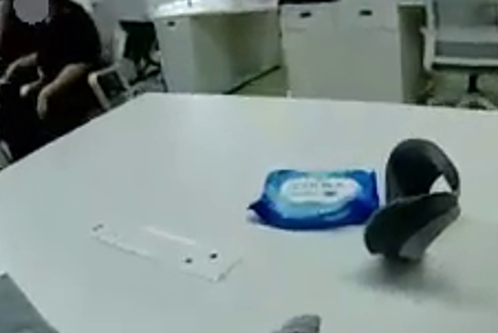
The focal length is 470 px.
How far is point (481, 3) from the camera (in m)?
2.35
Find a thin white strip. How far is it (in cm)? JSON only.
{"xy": [161, 241], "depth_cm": 63.4}
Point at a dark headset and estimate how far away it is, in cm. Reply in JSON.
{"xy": [415, 199], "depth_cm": 46.5}
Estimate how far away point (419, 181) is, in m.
0.60
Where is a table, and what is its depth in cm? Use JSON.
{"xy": [223, 162], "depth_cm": 85.0}
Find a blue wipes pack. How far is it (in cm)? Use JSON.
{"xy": [311, 197], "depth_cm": 64.9}
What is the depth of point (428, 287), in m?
0.49
